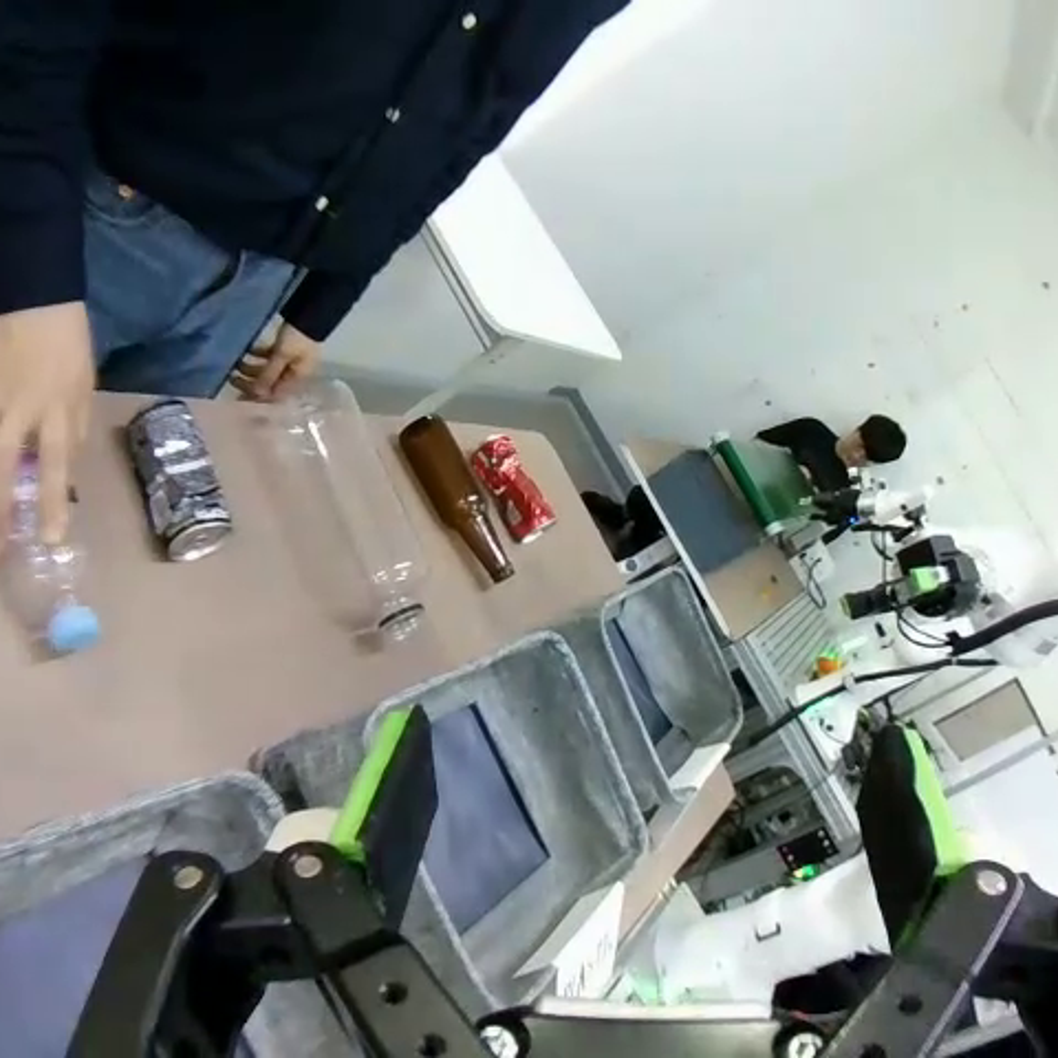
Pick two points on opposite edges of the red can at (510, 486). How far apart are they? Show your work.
Actual size: about 12.6 cm
Edge pixels: (485, 443), (538, 534)
Apparent size = sqrt((538 - 485)^2 + (534 - 443)^2) = 105 px
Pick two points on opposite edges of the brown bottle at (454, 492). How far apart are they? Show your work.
Actual size: about 19.4 cm
Edge pixels: (414, 421), (503, 578)
Apparent size = sqrt((503 - 414)^2 + (578 - 421)^2) = 180 px
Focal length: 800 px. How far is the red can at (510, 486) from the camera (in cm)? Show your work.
Distance = focal length * actual size / apparent size = 800 * 12.6 / 105 = 96.0 cm
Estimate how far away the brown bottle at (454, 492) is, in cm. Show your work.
Distance = focal length * actual size / apparent size = 800 * 19.4 / 180 = 86.2 cm
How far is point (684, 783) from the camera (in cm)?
82.5
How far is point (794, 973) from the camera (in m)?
0.88
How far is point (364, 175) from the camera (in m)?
0.56
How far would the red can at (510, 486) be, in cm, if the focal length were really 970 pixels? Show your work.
Distance = focal length * actual size / apparent size = 970 * 12.6 / 105 = 116.4 cm
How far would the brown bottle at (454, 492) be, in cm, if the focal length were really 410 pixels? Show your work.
Distance = focal length * actual size / apparent size = 410 * 19.4 / 180 = 44.2 cm
